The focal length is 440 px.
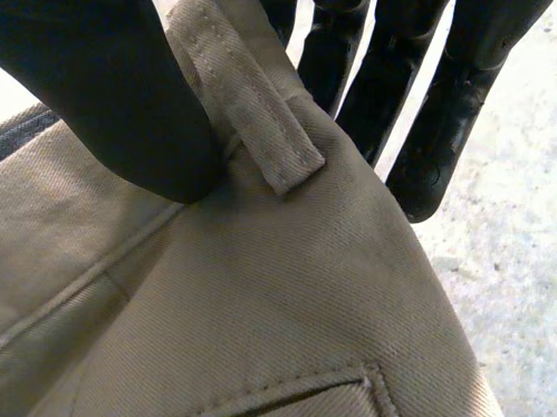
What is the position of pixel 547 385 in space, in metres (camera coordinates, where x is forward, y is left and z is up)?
(0.637, -0.392, -0.258)

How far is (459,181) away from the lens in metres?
0.744

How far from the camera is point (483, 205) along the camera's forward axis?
72.6 cm

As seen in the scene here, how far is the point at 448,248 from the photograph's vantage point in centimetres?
71.6

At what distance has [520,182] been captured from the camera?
2.383ft

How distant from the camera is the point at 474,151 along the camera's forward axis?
75.4 centimetres

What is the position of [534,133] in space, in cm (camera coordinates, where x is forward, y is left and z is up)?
(74.6, -43.5, 12.9)

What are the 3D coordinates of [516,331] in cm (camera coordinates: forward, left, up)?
(66.4, -36.1, -18.7)

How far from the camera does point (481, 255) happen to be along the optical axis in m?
0.703

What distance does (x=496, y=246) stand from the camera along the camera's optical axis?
704 mm

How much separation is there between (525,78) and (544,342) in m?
0.452

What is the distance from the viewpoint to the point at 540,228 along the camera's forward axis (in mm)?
701

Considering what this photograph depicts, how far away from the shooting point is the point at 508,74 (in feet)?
2.573
